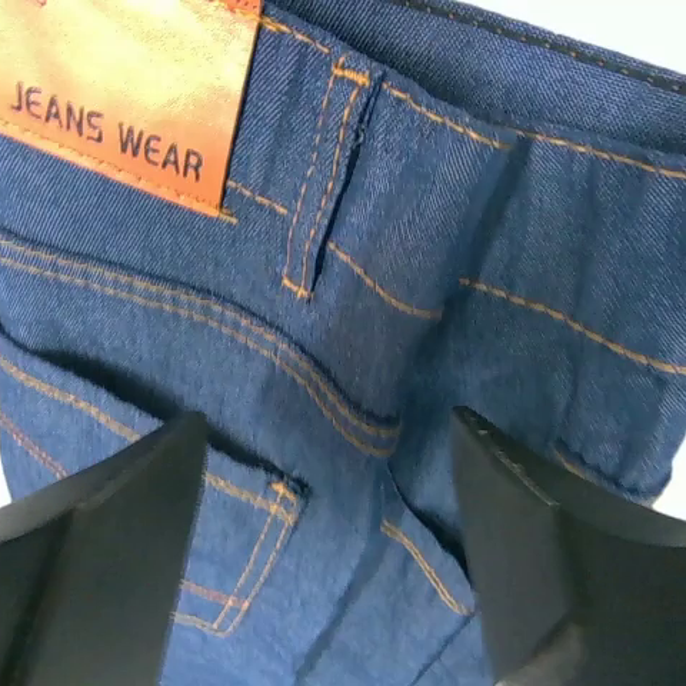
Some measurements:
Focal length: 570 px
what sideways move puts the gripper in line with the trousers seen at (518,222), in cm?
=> 4.3 centimeters right.
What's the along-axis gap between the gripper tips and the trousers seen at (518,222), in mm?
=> 19 millimeters in the pointing direction.
